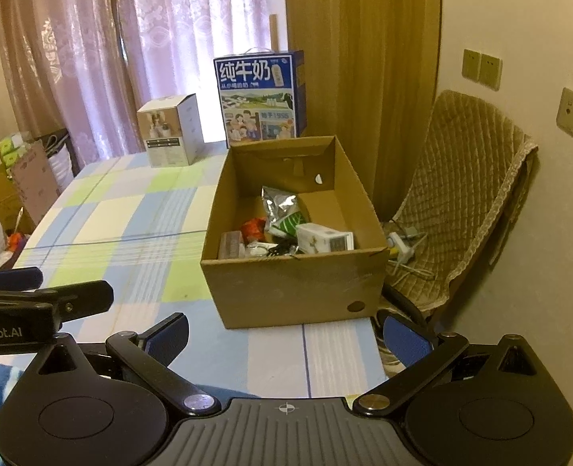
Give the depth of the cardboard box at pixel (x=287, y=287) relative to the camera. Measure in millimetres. 341
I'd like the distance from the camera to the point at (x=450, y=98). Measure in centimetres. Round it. 71
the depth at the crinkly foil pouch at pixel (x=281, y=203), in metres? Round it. 0.53
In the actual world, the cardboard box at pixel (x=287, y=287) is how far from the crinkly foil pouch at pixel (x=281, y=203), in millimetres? 223
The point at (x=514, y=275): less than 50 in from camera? Yes
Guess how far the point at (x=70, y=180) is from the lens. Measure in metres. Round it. 1.49
